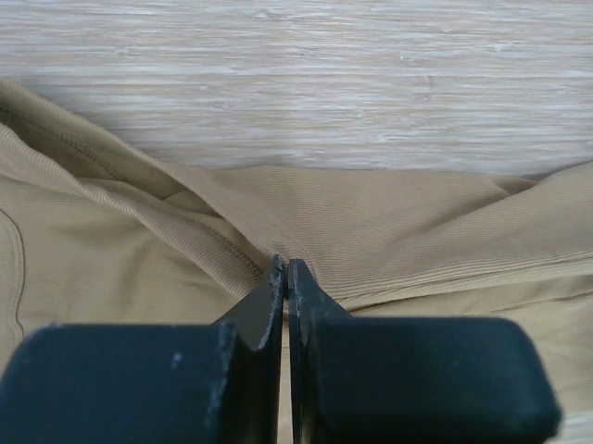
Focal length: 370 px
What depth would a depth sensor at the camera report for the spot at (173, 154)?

22.4 centimeters.

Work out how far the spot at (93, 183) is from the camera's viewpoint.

20.1 centimeters.

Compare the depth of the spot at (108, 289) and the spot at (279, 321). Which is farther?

The spot at (108, 289).

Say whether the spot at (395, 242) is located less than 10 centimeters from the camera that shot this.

No.

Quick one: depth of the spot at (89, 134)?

20.2 centimeters.

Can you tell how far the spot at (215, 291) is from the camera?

22.6 centimeters.

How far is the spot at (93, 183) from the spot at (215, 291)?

9.4 centimeters.

